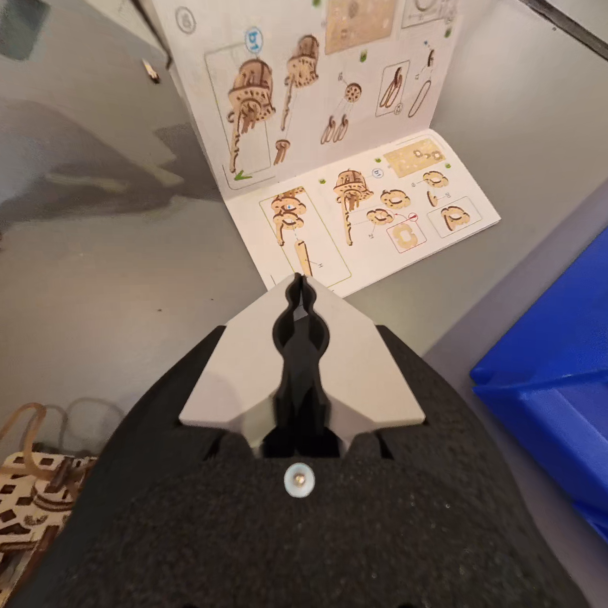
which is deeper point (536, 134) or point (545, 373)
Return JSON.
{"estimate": "point (536, 134)"}
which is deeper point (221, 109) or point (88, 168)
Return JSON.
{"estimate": "point (88, 168)"}
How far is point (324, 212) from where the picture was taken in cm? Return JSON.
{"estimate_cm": 16.6}
